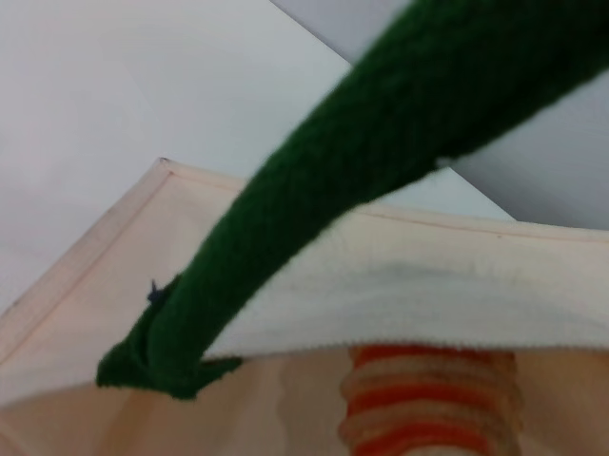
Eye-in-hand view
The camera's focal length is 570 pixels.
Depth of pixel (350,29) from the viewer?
54.7 centimeters
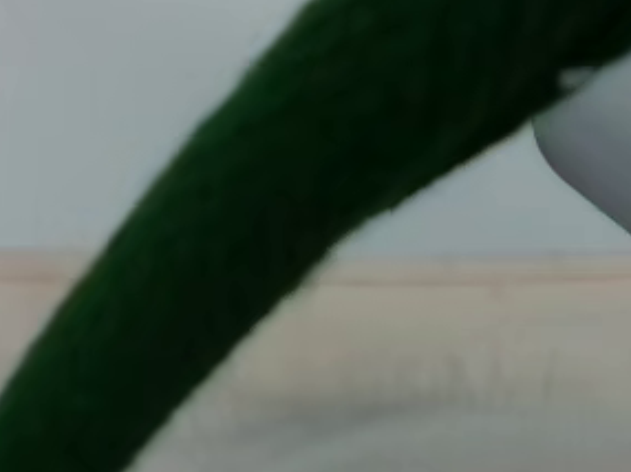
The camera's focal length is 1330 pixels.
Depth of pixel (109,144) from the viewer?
44.3 centimeters
